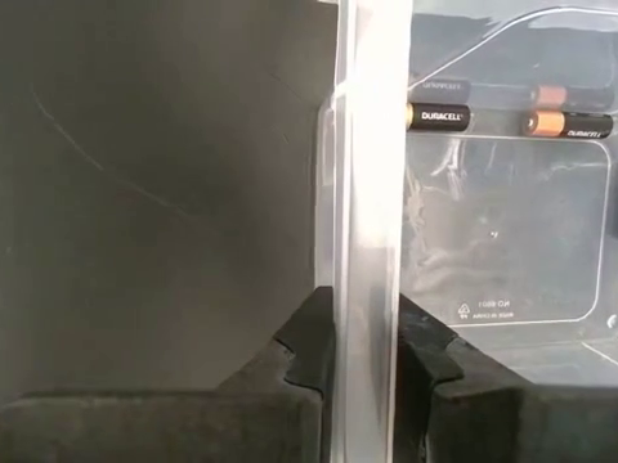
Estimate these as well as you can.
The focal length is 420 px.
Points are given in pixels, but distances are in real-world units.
The distance from the spot at pixel (70, 125) to the spot at pixel (277, 75) is 0.106 metres.
The distance from the camera to the spot at pixel (558, 205) comes out to 0.252 metres.
The distance separating the spot at pixel (425, 210) and the spot at pixel (558, 205) is roughly 0.085 metres.
Of the spot at pixel (573, 181) and the spot at pixel (119, 55), the one sitting further away is the spot at pixel (573, 181).
